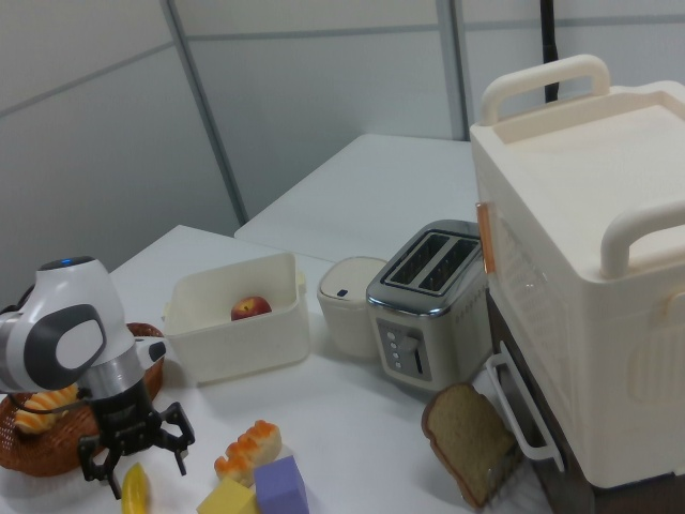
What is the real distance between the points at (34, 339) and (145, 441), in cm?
24.7
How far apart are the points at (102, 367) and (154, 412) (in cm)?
11.6
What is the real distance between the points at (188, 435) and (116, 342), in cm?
18.1
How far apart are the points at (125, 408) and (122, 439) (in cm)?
5.8
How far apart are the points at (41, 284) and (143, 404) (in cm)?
21.3
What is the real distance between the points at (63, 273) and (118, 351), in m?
0.12
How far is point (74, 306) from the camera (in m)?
0.77
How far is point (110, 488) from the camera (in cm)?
90.5
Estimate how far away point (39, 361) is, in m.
0.71
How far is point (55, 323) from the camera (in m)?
0.73
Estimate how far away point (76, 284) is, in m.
0.78
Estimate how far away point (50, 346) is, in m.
0.72
